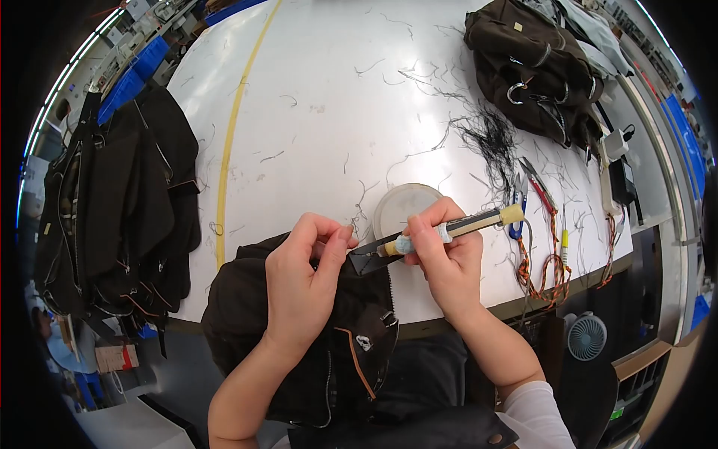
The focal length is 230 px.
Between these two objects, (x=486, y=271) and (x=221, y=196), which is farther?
(x=221, y=196)

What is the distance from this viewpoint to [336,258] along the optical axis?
0.186m

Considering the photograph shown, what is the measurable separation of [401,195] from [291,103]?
0.255m

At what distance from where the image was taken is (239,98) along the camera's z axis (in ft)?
1.149

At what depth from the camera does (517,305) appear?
0.838 feet

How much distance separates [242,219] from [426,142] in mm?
293

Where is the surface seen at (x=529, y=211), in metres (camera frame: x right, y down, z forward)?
(0.231, -0.018, 0.275)

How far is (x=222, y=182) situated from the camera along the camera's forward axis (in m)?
0.323

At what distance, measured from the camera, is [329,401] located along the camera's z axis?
0.226 meters

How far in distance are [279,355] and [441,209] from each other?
182mm

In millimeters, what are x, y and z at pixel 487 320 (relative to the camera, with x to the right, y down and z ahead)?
(121, 99, 201)

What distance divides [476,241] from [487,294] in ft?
0.424

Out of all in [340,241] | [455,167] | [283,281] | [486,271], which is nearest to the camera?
[283,281]

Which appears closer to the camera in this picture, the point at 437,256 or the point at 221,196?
the point at 437,256

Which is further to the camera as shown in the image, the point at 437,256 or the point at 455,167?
the point at 455,167

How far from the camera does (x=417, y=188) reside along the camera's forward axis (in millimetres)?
257

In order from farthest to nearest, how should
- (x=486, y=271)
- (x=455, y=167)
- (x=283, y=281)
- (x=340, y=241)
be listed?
(x=455, y=167)
(x=486, y=271)
(x=340, y=241)
(x=283, y=281)

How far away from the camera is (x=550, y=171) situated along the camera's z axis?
0.283 meters

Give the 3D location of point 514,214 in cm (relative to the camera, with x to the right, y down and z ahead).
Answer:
(11.2, -0.7, 15.4)

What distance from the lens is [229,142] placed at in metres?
0.336

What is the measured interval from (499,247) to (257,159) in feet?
1.243

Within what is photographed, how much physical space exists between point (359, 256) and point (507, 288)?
0.206 metres

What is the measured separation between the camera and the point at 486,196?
11.33 inches
